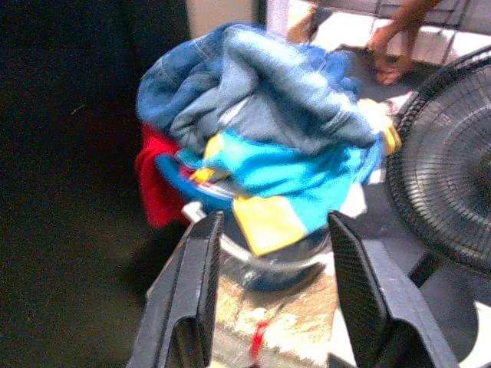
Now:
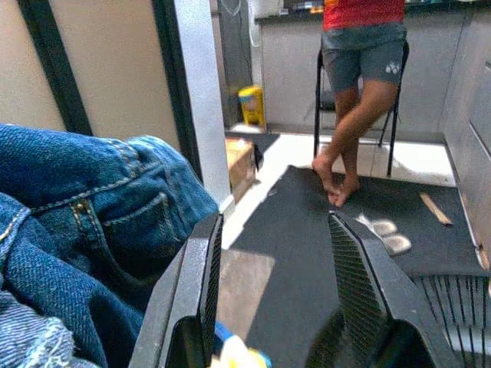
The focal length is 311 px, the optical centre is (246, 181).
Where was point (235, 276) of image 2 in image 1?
hidden
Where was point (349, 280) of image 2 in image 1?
on the gripper
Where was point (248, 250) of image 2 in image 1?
hidden
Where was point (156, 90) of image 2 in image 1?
out of view
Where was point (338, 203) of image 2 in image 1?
[387, 81]
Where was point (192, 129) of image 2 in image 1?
out of view
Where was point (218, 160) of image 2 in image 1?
[283, 19]
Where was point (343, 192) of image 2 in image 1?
[394, 71]
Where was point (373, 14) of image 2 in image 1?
out of view
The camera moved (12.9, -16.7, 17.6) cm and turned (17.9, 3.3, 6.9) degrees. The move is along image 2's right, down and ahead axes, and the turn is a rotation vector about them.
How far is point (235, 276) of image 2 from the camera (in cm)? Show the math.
Match in image 1: hidden, so can't triangulate
Estimated depth ≈ 106.2 cm
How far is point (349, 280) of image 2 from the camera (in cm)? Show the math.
Match in image 1: it moves with the camera, so can't triangulate
Estimated depth ≈ 9.2 cm
